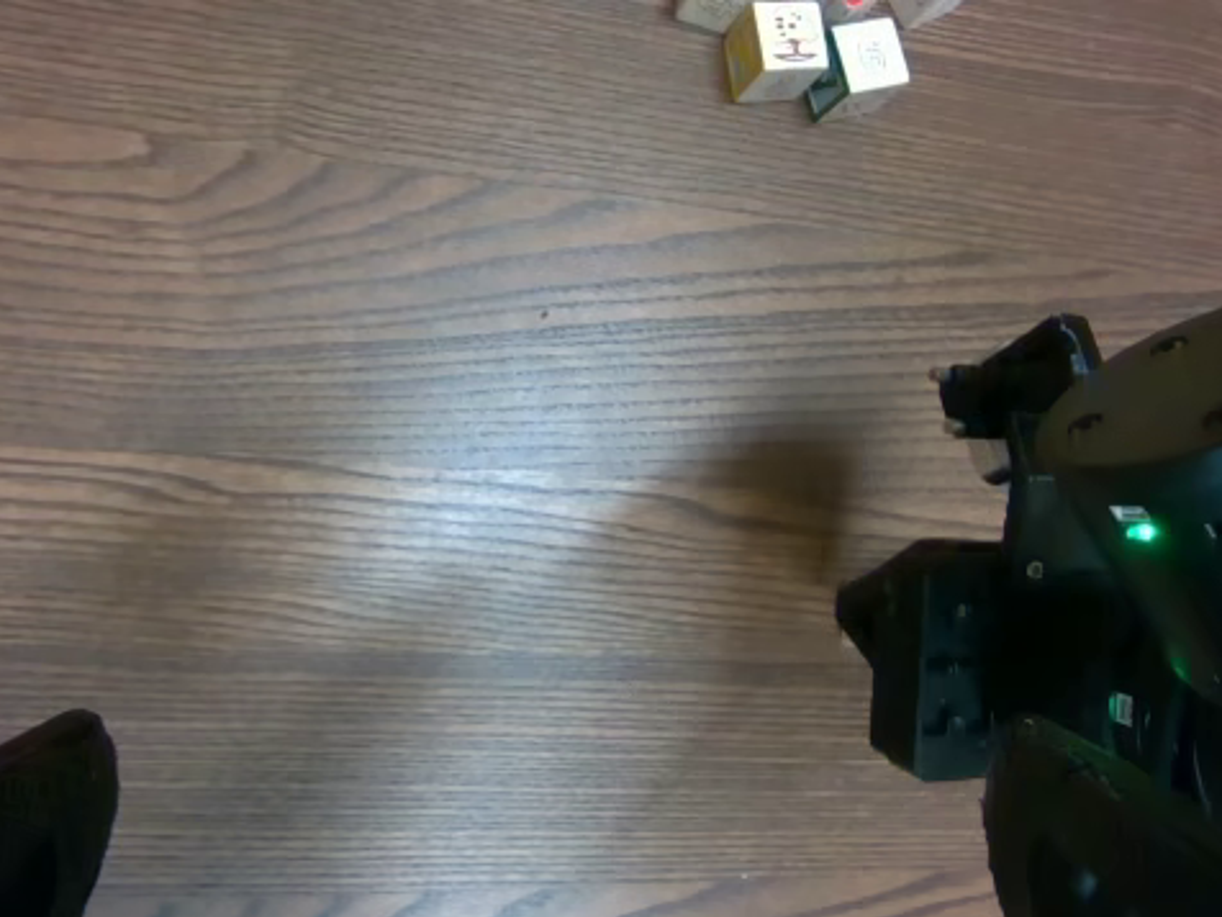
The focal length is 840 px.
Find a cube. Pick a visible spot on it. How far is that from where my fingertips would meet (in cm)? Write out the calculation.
Where the fingertips would meet: at (528, 759), depth: about 9.5 cm
Cube: at (758, 78), depth: about 34.8 cm
Ahead = object depth - fingertip depth = 34.8 - 9.5 = 25.3 cm
Right of the fingertips: about 9.4 cm
Down from the fingertips: about -19.6 cm
Total distance = sqrt(ahead^2 + right^2 + down^2) = sqrt(25.3^2 + 9.4^2 + (-19.6)^2) = 33.4 cm
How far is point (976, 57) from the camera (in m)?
0.399
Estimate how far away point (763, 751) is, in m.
0.352
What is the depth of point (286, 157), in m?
0.327
